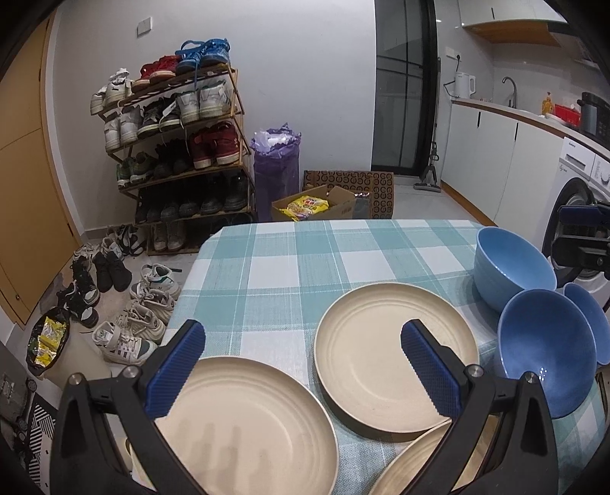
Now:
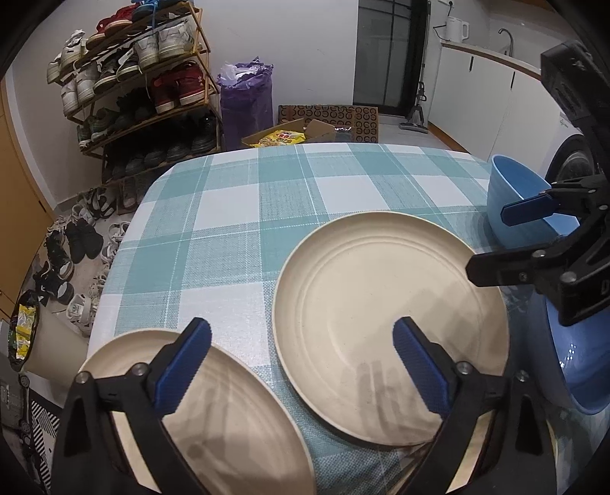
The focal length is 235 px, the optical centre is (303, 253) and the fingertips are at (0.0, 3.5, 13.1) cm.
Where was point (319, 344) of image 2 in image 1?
[343, 371]
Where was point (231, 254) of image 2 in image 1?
[279, 309]
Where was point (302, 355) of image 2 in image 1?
[331, 377]
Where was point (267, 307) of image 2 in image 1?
[307, 346]
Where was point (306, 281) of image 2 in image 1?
[335, 331]
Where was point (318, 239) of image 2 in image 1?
[344, 302]
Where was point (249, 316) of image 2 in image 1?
[294, 353]
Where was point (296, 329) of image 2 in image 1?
[327, 362]
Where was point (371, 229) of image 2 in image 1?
[381, 294]
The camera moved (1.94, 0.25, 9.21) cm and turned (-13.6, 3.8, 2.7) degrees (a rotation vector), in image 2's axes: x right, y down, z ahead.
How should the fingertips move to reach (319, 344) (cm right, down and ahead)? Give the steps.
In image 1: (343, 371)
Lens distortion: too large to triangulate
Depth by eye ~ 15.9 cm
Right of the camera ~ 1.1 cm
Down from the camera ~ 6.5 cm
From the fingertips = (right, down, depth) - fingertips = (1.1, 6.5, 15.9) - (0.0, 3.5, 13.1) = (1.1, 3.0, 2.8) cm
Between the fingers? no
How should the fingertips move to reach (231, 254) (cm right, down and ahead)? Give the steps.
In image 1: (279, 309)
Lens distortion: too large to triangulate
Depth by eye ~ 21.9 cm
Right of the camera ~ -7.0 cm
Down from the camera ~ 0.2 cm
From the fingertips = (right, down, depth) - fingertips = (-7.0, 0.2, 21.9) - (0.0, 3.5, 13.1) = (-7.0, -3.3, 8.8) cm
Between the fingers? no
